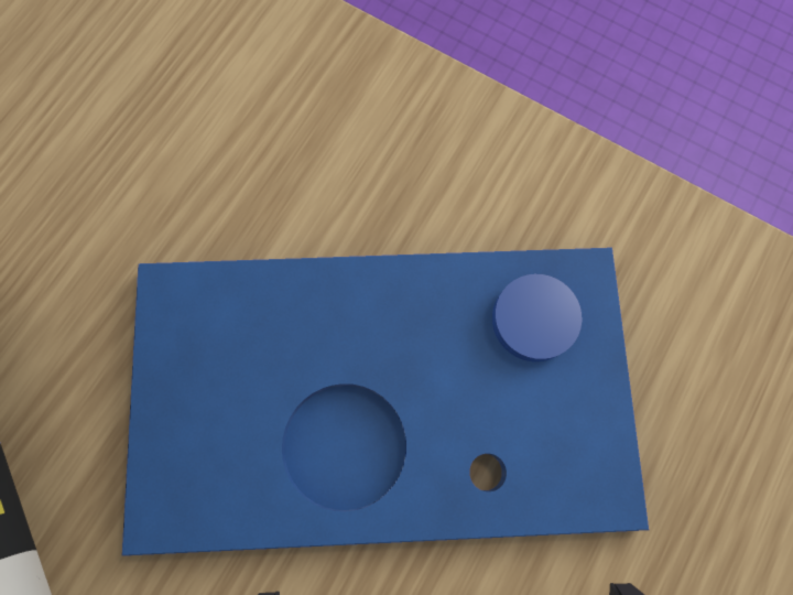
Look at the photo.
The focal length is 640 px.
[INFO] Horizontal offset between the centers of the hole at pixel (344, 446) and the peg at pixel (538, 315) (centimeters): 9.3 cm
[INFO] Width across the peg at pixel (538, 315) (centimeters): 3.5 cm
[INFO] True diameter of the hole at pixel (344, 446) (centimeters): 4.9 cm
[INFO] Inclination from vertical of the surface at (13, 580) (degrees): 14°
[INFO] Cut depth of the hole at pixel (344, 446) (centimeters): 0.7 cm
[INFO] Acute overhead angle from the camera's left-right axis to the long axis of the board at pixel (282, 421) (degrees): 2°
